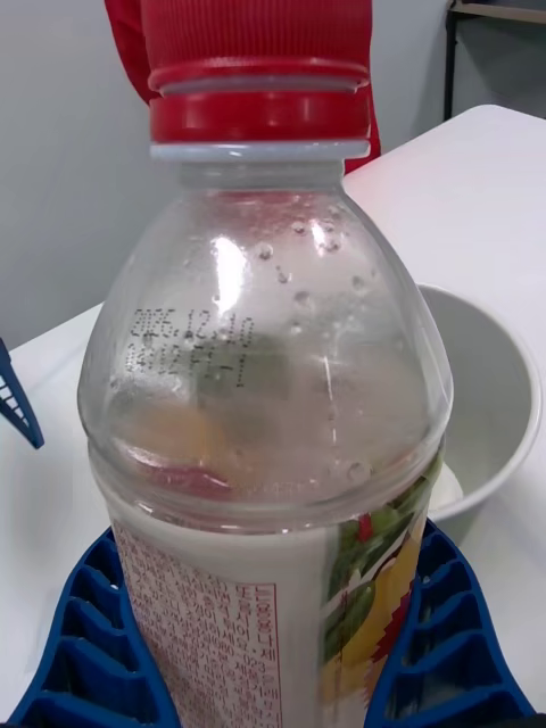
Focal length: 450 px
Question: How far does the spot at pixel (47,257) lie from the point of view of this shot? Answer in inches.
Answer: It's 52.8in away.

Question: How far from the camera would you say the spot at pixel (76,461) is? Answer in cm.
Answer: 61.9cm or so.

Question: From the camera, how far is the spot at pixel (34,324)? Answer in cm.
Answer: About 145.4cm.

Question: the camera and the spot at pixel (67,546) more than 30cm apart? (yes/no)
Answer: yes

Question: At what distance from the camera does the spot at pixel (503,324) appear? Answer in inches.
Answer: Estimated at 12.4in.

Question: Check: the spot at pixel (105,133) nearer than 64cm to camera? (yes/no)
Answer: no

